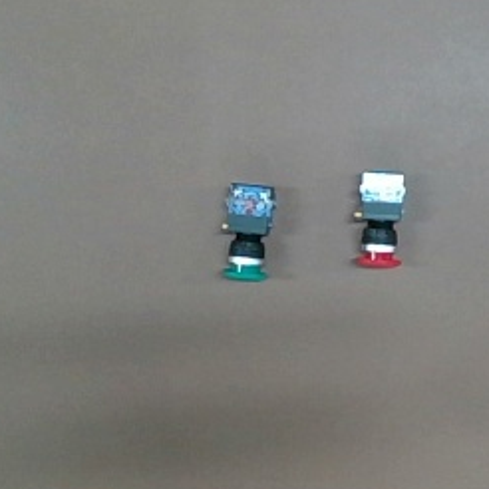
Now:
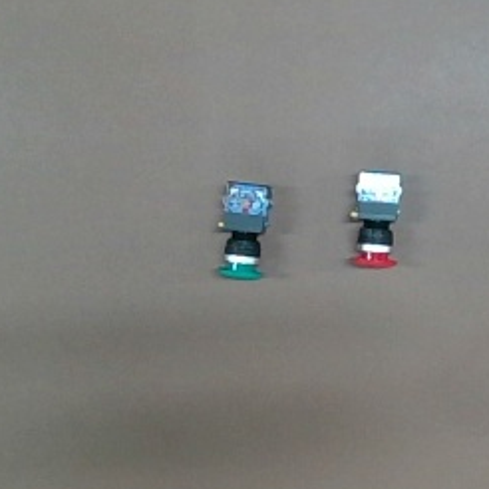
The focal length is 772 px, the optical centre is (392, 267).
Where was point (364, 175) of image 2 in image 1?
[368, 175]
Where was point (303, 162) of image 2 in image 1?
[306, 162]
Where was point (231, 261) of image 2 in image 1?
[235, 263]
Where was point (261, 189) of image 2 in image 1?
[264, 190]
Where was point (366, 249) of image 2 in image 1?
[370, 249]
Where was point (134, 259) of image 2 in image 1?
[138, 262]
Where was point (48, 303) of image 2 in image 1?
[53, 306]
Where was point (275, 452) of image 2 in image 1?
[281, 453]
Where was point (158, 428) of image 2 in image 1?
[164, 430]
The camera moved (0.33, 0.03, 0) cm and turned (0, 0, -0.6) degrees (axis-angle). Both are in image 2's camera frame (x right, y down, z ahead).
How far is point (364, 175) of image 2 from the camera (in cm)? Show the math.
Match in image 1: (368, 175)
Lens distortion: small
Without the rotation = (368, 175) rotated by (0, 0, 0.6) degrees = (369, 175)
Shift in x = 369 - 364 = 5 px, too small to triangulate
Estimated depth ≈ 62.7 cm
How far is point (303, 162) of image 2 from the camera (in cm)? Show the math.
Match in image 1: (306, 162)
Lens distortion: small
Without the rotation = (306, 162) rotated by (0, 0, 0.6) degrees = (307, 161)
Shift in x = 307 - 303 = 4 px, too small to triangulate
Estimated depth ≈ 64.7 cm
